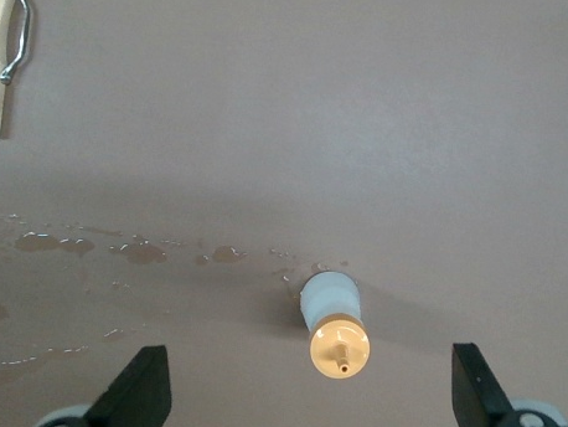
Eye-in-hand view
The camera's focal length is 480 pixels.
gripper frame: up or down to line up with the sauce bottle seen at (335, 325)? Down
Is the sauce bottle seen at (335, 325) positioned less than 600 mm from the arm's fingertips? Yes
